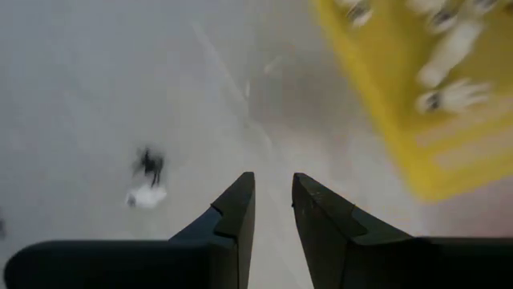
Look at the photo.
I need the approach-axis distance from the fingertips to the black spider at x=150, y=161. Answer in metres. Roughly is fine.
0.10 metres

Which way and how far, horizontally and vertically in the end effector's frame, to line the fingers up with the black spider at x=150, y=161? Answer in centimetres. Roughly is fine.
10 centimetres to the left / 3 centimetres down

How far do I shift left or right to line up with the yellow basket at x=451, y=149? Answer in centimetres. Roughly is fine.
9 centimetres to the right

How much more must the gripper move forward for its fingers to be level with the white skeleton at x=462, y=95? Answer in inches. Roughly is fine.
2 inches

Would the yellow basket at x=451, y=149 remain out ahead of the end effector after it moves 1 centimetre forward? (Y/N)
Y

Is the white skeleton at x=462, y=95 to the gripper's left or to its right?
Right

